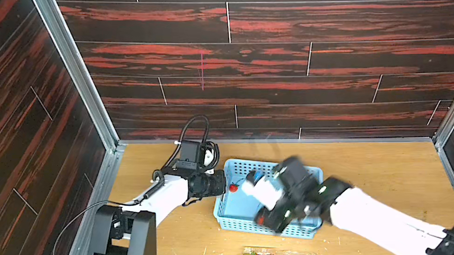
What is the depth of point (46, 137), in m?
0.890
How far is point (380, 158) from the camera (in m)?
1.183
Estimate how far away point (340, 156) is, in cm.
118.5
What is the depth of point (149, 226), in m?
0.530
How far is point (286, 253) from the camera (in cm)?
93.6
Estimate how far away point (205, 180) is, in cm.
85.2
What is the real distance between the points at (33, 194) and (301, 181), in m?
0.650
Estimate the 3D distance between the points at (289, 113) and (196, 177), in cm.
51.1
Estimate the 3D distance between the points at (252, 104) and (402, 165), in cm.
54.6
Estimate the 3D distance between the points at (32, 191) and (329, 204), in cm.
71.2
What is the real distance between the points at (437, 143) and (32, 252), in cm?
131.3
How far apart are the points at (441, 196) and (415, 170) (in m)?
0.114
